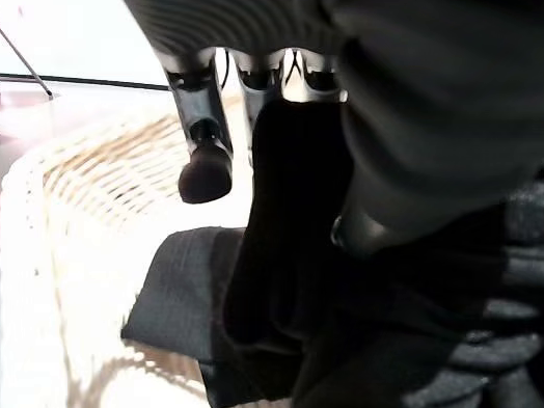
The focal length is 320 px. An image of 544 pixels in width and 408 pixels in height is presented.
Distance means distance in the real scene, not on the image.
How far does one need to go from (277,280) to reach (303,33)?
0.075 m

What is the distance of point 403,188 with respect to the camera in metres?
0.071

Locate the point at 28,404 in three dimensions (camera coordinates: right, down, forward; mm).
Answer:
(-100, 82, 125)

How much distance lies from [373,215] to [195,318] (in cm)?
13.7

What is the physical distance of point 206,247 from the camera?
19.3 cm

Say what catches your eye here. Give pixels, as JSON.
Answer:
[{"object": "black garment", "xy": [288, 262]}]

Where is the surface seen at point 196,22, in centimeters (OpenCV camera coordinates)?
(-1.7, -4.0, 7.8)

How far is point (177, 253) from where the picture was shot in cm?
19.7

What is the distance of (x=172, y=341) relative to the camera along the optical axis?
7.24 inches

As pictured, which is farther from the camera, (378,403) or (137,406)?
(137,406)

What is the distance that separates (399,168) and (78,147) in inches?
8.99

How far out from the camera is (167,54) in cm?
9.5

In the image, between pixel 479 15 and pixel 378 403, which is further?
pixel 378 403

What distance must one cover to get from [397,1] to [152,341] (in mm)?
199

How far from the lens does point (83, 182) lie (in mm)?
233

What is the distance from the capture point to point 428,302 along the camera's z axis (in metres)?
0.098

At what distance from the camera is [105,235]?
0.237m

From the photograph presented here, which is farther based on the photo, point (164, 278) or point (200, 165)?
point (164, 278)
